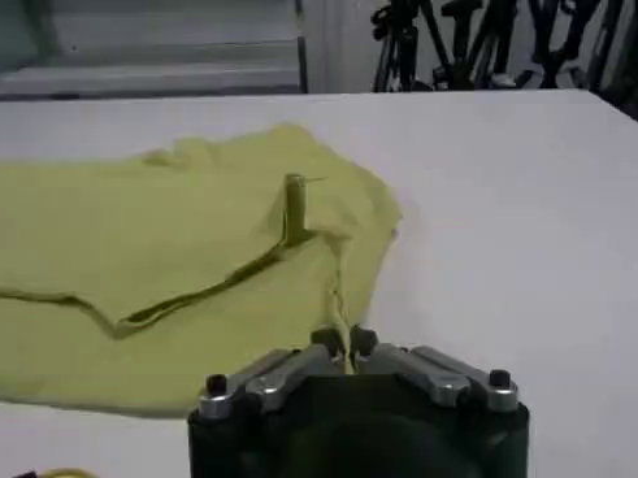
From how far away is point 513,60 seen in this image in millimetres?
1228

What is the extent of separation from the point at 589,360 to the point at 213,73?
1078mm

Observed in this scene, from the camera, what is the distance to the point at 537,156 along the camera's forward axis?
1.396ft

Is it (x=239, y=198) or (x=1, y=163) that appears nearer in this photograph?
(x=239, y=198)

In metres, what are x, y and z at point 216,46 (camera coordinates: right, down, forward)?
(-0.325, -0.612, 1.386)

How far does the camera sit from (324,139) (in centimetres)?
49.4

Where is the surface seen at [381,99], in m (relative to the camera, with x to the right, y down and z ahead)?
(0.089, -0.198, 0.612)

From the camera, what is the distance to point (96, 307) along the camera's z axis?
0.874ft

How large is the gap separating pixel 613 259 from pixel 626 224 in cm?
5.4

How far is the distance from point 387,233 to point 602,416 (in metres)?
0.176

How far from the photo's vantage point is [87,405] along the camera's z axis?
0.700 feet

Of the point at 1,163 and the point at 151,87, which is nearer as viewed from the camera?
the point at 1,163

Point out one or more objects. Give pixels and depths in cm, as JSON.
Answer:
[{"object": "T-shirt", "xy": [133, 246], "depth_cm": 32.4}]

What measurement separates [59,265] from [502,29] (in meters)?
1.194

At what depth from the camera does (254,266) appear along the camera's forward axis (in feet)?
0.977

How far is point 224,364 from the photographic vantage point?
0.225m

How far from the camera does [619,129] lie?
1.554 feet

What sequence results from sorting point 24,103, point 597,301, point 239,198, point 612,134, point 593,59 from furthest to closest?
point 593,59 → point 24,103 → point 612,134 → point 239,198 → point 597,301
